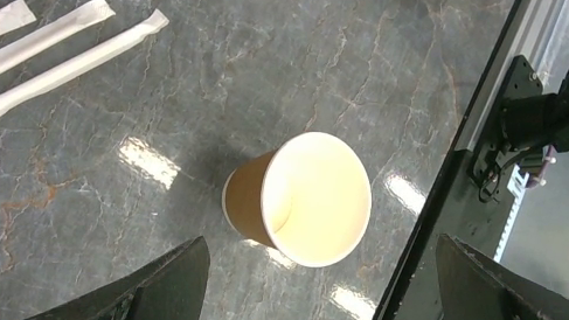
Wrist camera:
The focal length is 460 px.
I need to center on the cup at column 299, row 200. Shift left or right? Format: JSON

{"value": "left"}

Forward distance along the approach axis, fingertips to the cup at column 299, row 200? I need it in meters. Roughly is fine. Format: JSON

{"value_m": 0.16}

